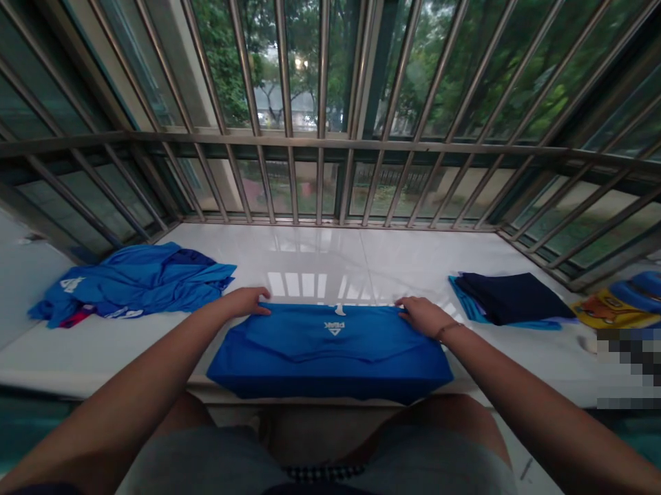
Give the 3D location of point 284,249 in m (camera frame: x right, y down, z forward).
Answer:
(-0.234, 0.011, 1.088)

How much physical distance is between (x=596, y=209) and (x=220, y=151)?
1219mm

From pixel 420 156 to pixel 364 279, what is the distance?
830mm

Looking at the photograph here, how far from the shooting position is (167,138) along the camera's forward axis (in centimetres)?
63.0

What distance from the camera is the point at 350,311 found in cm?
56.3

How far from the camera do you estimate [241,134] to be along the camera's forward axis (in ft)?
2.108

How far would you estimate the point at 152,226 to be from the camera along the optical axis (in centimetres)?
83.3

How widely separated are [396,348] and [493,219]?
0.904 metres

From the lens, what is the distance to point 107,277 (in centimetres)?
51.1

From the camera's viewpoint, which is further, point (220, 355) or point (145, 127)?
point (145, 127)

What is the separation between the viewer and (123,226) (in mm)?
710

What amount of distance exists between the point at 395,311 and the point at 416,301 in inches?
3.06

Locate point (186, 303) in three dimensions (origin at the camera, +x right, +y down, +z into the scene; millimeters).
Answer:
(-374, 192, 562)

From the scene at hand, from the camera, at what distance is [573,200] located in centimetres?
69.0

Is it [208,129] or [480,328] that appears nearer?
[480,328]

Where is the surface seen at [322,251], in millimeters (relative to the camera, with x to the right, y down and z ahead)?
(-43, 26, 1140)

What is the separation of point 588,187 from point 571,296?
44.8cm

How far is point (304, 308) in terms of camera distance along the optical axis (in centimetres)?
56.8

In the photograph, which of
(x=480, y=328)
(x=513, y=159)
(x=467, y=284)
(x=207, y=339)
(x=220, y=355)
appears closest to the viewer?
(x=207, y=339)

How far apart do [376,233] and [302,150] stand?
0.547 meters

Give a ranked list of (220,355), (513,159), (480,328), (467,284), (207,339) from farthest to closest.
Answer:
(513,159), (467,284), (480,328), (220,355), (207,339)

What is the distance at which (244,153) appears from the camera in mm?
706
